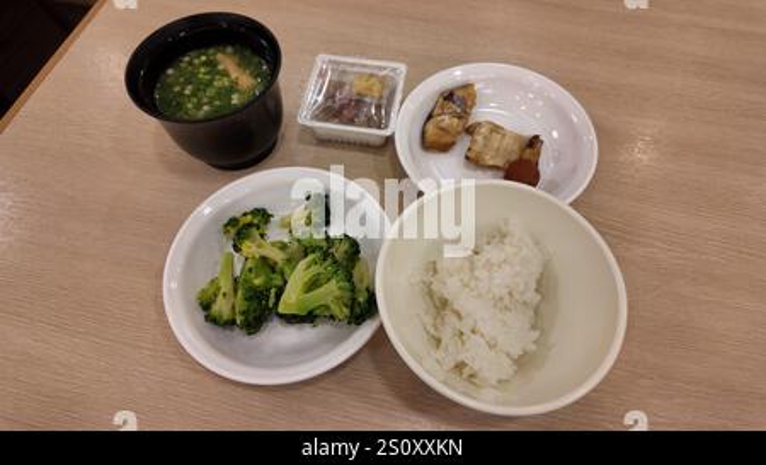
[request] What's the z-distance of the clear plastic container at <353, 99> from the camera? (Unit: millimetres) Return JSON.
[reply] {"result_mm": 432}
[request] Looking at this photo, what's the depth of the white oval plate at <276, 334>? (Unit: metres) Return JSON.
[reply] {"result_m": 0.356}
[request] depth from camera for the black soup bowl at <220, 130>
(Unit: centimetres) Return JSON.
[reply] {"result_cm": 36.7}
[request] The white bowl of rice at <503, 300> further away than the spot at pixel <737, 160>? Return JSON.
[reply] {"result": false}
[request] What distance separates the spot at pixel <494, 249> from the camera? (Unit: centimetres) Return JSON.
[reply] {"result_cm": 34.2}
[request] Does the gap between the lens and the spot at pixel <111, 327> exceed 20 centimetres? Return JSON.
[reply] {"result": true}
